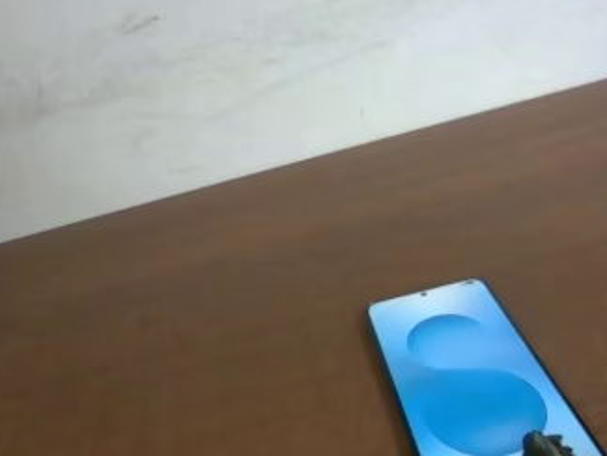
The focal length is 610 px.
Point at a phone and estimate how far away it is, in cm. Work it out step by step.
Pixel: (475, 387)
Opposite edges: (408, 425), (549, 374)
Size in the image = sqrt((549 - 408)**2 + (425 - 374)**2) = 150 px
Real size ~ 7.4 cm
Depth = focal length * real size / size in the image = 610 * 7.4 / 150 = 30.1 cm
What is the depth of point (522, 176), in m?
0.48
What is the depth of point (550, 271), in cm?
37.8
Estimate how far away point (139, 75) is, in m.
0.57
